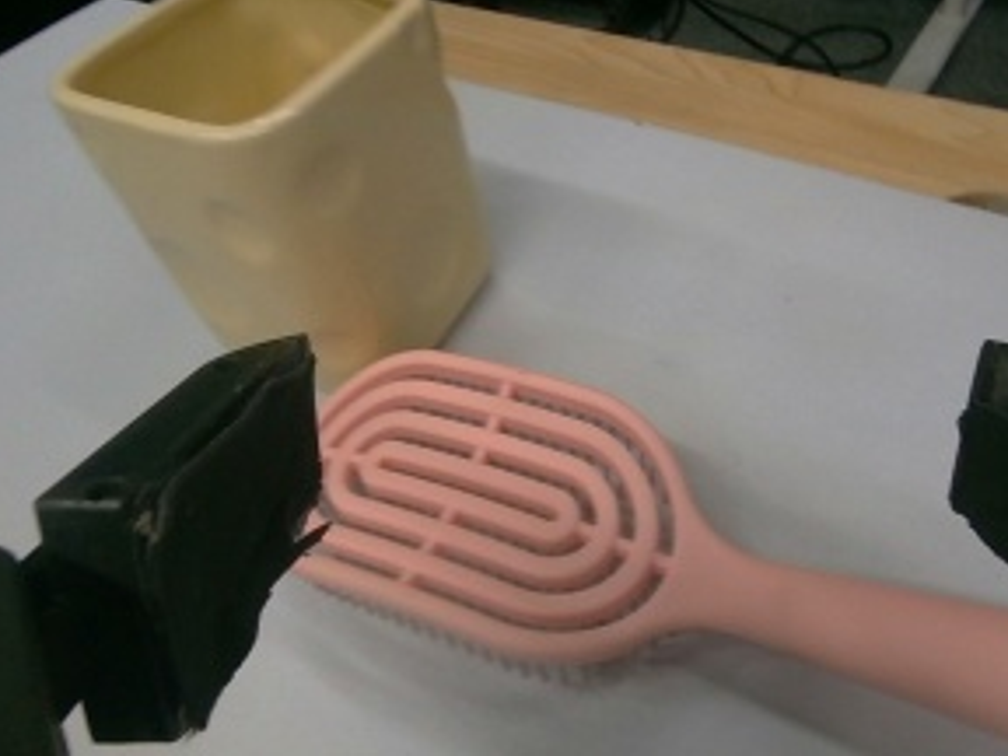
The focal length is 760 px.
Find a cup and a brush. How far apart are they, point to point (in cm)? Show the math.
Cup: pixel (285, 145), depth ≈ 17.7 cm
Brush: pixel (519, 495), depth ≈ 19.2 cm
Difference in the image plane ≈ 10.0 cm
Depth difference = 19.2 - 17.7 = 1.5 cm
Distance = sqrt(difference in the image plane^2 + depth difference^2) = sqrt(10.0^2 + 1.5^2) = 10.1 cm
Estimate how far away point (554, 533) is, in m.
0.18
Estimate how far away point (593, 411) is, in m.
0.20
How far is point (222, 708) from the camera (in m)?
0.20
